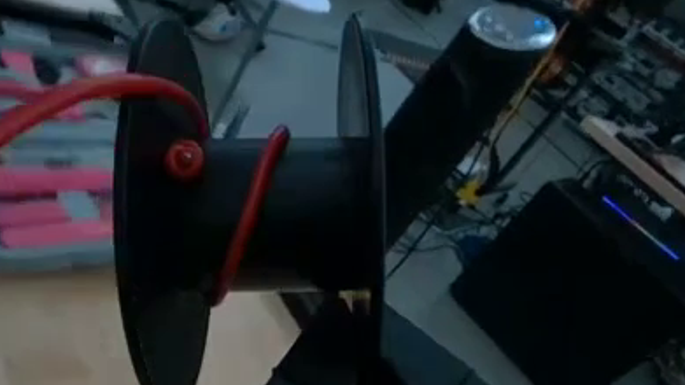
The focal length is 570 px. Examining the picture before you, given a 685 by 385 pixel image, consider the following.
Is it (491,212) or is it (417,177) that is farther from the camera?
(491,212)

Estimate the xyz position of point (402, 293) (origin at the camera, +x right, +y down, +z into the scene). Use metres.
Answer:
(0.204, 0.355, 1.998)

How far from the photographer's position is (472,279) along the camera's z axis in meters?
2.088

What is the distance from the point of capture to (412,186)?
3.190 feet

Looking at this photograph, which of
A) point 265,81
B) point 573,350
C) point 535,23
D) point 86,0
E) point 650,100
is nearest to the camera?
point 86,0

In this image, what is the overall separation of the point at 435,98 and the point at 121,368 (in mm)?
676

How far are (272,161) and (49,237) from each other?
0.297 m

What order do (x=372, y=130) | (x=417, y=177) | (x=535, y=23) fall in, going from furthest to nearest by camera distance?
(x=417, y=177) → (x=535, y=23) → (x=372, y=130)

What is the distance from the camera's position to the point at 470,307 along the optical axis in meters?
2.105

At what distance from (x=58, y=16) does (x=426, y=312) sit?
64.79 inches

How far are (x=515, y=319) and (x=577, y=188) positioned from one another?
1.636 ft

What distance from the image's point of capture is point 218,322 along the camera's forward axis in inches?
15.81

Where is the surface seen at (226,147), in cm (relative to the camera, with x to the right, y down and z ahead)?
(-2.3, -0.9, 11.2)

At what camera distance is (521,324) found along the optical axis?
1.991m

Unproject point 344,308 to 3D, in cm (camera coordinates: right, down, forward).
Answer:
(0.0, 2.0, 9.6)

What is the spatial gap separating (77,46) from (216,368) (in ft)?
1.163

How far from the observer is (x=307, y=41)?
3.554 metres

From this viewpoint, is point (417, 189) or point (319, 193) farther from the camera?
point (417, 189)

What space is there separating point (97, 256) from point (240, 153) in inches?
11.75

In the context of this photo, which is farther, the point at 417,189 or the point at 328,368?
the point at 417,189

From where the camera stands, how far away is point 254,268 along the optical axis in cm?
10.7

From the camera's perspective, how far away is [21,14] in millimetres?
540

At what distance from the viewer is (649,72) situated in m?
4.678
